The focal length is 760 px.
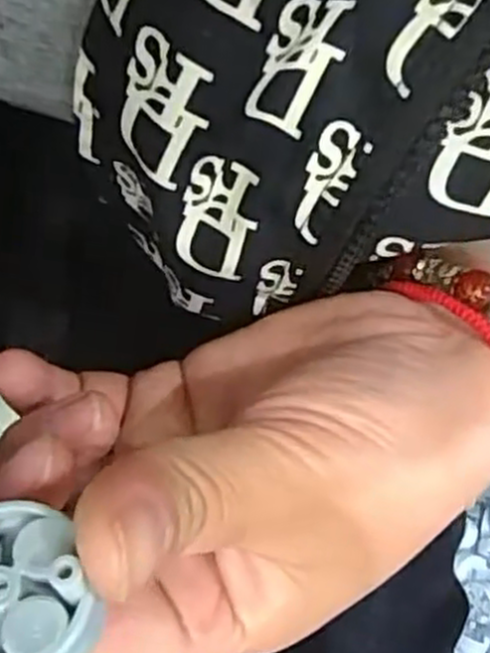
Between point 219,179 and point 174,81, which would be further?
point 219,179

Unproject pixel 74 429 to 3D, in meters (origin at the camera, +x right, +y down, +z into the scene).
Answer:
(-0.034, 0.020, 0.147)

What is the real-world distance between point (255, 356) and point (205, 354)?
1.6 centimetres

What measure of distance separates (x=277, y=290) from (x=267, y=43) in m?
0.062

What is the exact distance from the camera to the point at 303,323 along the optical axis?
18.5 centimetres

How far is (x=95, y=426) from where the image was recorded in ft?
0.480

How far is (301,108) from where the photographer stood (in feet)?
0.532

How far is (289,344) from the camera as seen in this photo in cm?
18.1

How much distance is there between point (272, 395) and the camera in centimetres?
14.9

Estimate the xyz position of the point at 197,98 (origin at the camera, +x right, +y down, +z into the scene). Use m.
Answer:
(-0.010, -0.044, 0.154)

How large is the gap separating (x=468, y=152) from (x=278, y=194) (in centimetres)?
3.8

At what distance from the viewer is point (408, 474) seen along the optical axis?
0.479ft

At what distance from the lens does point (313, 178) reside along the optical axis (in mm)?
163

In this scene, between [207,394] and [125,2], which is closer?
[125,2]

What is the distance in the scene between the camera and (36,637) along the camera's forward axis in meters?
0.105

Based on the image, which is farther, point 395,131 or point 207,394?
point 207,394

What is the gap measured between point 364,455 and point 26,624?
0.224 feet

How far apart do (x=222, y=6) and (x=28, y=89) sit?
2.96 inches

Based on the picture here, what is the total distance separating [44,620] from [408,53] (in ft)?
0.389

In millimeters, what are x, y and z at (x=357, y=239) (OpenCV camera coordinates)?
(24, -18, 166)

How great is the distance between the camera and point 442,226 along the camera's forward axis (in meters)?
0.171
